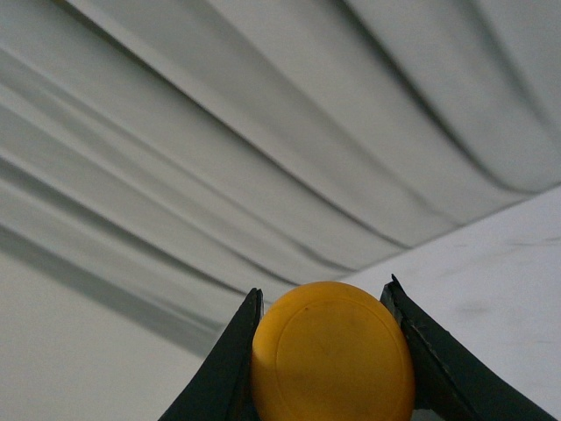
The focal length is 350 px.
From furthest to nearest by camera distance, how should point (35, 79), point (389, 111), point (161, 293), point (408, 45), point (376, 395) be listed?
point (161, 293) > point (35, 79) > point (389, 111) > point (408, 45) > point (376, 395)

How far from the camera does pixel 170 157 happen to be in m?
0.441

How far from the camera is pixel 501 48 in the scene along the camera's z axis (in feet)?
0.910

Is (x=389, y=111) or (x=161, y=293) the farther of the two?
(x=161, y=293)

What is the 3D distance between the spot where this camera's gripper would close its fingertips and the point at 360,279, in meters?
0.532

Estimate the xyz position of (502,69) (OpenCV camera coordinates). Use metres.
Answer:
(0.185, -0.121, 0.289)

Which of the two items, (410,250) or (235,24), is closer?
(235,24)

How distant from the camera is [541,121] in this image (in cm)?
31.9

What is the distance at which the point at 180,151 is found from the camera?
0.430 m

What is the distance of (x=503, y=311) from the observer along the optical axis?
364mm

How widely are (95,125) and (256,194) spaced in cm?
21.5

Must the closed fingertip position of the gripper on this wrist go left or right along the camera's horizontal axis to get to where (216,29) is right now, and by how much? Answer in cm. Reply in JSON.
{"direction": "left", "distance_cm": 6.6}

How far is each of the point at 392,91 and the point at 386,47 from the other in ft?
0.129

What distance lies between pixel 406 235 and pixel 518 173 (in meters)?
0.160

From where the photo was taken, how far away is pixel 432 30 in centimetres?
27.2

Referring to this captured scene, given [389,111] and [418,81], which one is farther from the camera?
[389,111]

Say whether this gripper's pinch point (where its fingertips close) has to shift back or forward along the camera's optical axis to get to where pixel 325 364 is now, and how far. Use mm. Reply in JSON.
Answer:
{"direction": "back", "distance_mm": 27}

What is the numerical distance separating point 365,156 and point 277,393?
34.7 centimetres

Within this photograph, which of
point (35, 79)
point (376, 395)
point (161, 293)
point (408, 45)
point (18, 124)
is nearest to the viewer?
point (376, 395)

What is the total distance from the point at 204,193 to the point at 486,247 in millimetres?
374

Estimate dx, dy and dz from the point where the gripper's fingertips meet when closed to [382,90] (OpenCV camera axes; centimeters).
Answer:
(8.4, -13.5, 21.6)

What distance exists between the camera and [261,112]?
366 millimetres

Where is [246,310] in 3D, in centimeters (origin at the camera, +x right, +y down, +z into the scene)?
(-0.8, 2.3, 8.4)

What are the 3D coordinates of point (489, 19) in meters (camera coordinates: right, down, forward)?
(0.159, -0.149, 0.264)

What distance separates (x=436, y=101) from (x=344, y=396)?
313 millimetres

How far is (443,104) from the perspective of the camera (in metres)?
0.319

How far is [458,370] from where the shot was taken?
0.066 meters
